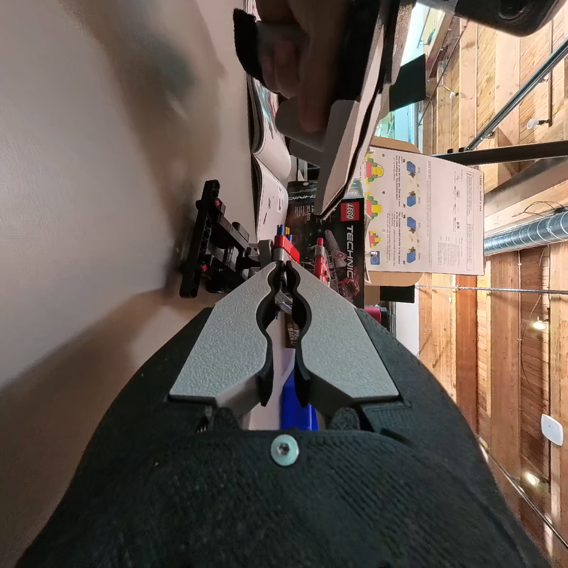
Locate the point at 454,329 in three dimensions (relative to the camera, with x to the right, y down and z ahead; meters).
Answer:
(3.576, 0.957, 4.988)

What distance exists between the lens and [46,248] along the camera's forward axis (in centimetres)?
8.7

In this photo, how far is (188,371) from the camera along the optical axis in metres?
0.070

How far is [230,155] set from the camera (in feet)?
0.757

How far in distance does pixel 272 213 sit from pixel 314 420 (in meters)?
0.495

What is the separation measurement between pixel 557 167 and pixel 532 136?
2113 millimetres

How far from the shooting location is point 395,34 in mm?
143

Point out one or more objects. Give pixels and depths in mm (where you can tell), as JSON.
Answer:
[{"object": "model", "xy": [215, 252]}, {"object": "bench", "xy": [77, 184], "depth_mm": 97}]

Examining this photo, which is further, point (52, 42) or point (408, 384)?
point (52, 42)

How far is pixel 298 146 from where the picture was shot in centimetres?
18.9

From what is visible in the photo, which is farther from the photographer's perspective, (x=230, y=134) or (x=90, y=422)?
(x=230, y=134)

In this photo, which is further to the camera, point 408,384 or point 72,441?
point 72,441

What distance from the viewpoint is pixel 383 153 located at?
0.546m

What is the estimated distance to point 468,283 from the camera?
4.891 metres

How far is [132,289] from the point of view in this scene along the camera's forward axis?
0.122 metres

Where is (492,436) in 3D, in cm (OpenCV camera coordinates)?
(333.2, 243.4, 381.0)

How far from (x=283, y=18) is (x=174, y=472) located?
242mm

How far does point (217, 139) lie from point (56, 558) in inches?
9.43
